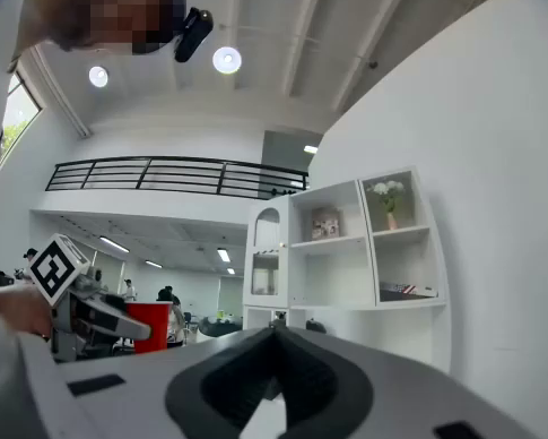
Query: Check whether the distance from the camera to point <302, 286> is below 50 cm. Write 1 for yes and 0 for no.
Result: 0
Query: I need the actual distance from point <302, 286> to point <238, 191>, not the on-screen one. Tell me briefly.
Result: Point <302, 286> and point <238, 191> sit about 231.4 cm from each other.
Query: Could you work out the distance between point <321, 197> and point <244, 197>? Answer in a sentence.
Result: Measured in 3D, the distance from point <321, 197> to point <244, 197> is 185.7 cm.
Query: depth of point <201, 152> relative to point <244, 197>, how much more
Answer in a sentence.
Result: The offset in depth of point <201, 152> relative to point <244, 197> is 60.2 cm.
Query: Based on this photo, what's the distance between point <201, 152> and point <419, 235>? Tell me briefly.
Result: The distance from point <201, 152> to point <419, 235> is 371.6 cm.
